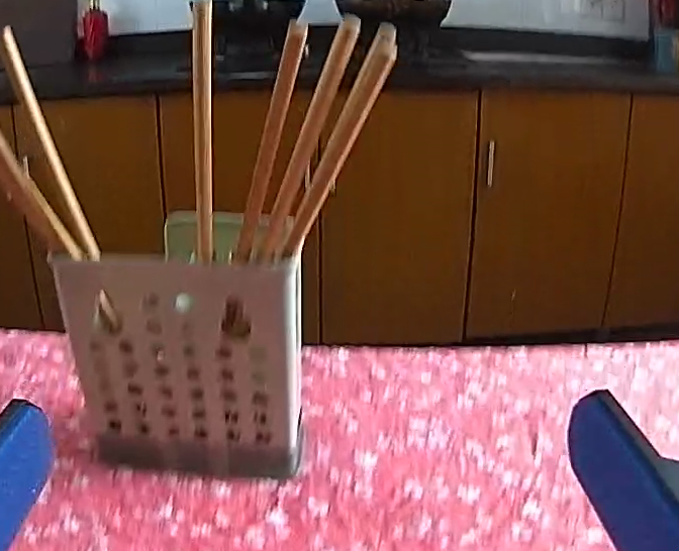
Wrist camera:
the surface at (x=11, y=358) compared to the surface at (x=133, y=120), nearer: the surface at (x=11, y=358)
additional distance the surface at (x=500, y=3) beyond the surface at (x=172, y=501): 4.9 ft
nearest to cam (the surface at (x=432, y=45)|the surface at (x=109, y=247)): the surface at (x=109, y=247)
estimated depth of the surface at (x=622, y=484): 0.3 ft
